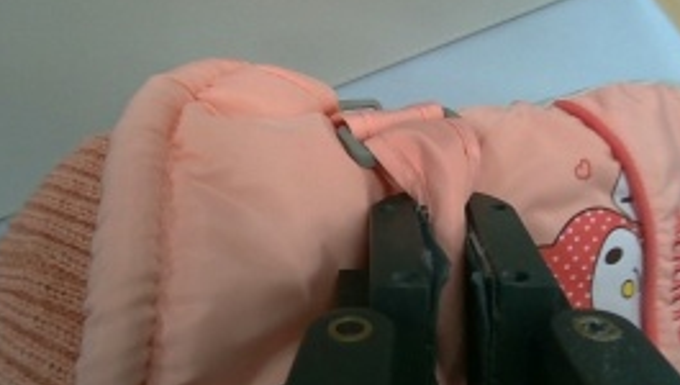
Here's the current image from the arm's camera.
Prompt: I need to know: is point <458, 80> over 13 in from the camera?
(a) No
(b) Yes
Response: a

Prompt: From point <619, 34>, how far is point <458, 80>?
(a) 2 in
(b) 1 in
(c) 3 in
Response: c

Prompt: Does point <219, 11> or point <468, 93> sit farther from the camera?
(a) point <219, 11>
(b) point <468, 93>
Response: b

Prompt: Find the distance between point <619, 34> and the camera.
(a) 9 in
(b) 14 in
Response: a

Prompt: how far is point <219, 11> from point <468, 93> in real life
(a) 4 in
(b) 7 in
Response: a

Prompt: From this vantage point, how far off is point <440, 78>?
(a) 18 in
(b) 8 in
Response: b

